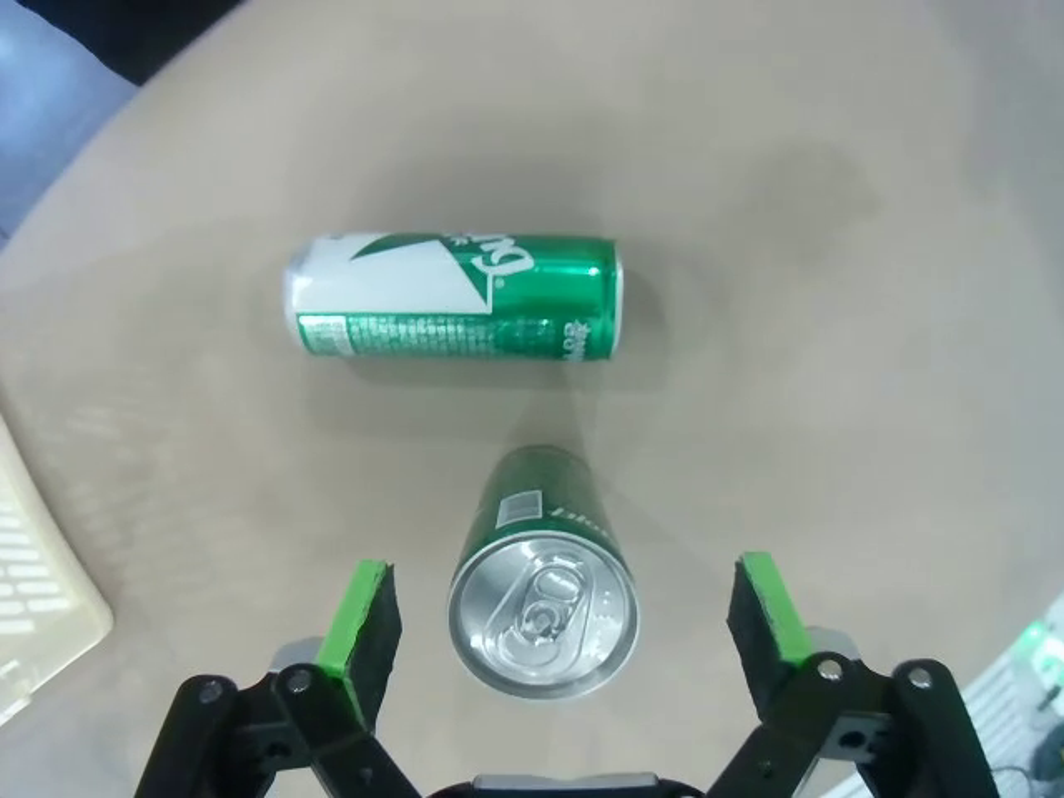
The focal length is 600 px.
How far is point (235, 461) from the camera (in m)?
0.28
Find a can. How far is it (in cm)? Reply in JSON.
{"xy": [423, 295], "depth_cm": 22.7}
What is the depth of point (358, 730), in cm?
8.2
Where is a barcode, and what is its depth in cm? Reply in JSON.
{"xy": [522, 506], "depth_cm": 16.9}
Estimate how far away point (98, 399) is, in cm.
27.8
